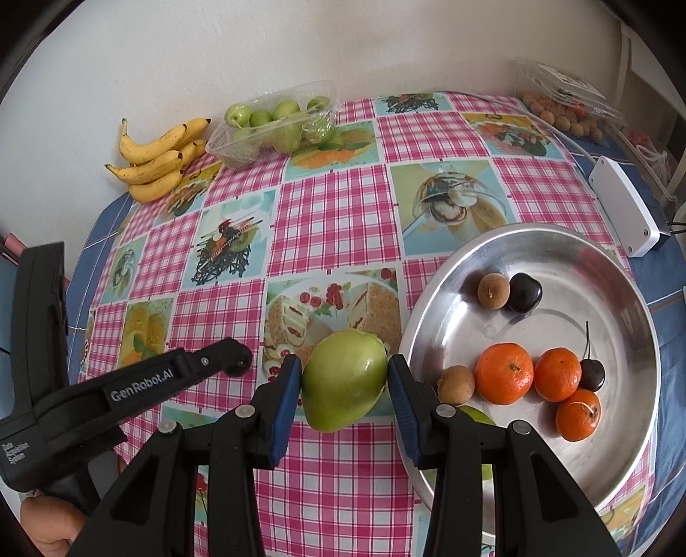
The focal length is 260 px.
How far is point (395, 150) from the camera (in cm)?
26.8
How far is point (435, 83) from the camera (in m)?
0.31
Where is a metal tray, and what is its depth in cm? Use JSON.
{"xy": [449, 329], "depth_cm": 17.6}
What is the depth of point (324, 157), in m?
0.29
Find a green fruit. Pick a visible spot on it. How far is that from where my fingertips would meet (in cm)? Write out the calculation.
Where the fingertips would meet: pixel (344, 366), depth ≈ 12.9 cm
Green fruit: pixel (346, 370), depth ≈ 10.8 cm
Ahead = object depth - fingertip depth = 10.8 - 12.9 = -2.1 cm
Right of the fingertips ≈ 0.1 cm
Down from the fingertips ≈ -0.4 cm
Distance = sqrt(ahead^2 + right^2 + down^2) = sqrt((-2.1)^2 + 0.1^2 + (-0.4)^2) = 2.1 cm
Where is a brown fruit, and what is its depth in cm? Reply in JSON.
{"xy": [494, 287], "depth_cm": 16.1}
